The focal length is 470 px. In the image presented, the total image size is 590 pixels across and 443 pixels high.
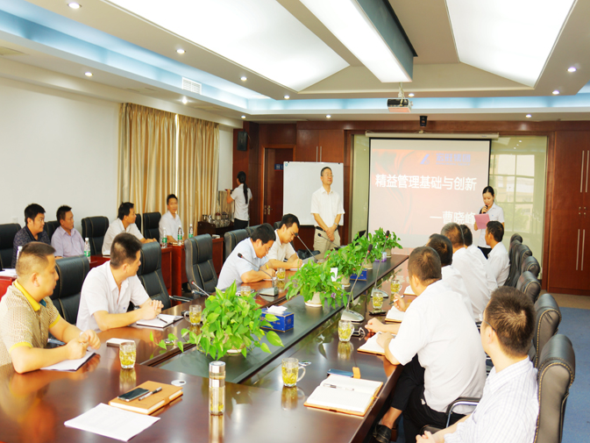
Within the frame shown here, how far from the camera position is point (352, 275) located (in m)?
4.20

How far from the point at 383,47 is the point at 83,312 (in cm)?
297

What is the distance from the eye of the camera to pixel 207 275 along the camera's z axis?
14.0ft

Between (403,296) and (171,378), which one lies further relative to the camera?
(403,296)

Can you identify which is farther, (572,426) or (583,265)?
(583,265)

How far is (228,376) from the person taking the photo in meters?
1.98

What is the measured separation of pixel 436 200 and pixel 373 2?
5559mm

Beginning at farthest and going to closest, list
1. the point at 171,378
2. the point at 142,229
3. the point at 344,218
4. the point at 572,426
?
the point at 344,218, the point at 142,229, the point at 572,426, the point at 171,378

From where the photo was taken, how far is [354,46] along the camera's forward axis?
12.6 feet

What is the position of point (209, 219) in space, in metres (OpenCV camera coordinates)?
(-1.58, -0.03, 8.59)

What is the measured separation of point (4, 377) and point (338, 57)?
16.7 feet

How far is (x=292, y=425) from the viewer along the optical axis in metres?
1.57

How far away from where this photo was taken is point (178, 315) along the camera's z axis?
2904mm

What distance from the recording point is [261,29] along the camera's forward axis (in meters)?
4.60

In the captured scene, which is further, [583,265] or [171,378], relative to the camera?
[583,265]

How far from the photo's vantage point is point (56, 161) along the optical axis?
19.1 ft

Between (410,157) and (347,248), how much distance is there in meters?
5.43

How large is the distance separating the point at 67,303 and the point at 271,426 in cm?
196

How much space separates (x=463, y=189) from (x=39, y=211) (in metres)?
6.64

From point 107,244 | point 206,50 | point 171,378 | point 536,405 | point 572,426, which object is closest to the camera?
point 536,405

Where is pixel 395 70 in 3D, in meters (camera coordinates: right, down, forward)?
(0.98, -1.47, 4.55)

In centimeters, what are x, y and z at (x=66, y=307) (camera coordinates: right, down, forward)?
(-144, 54, 294)

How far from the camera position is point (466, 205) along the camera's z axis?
831 centimetres
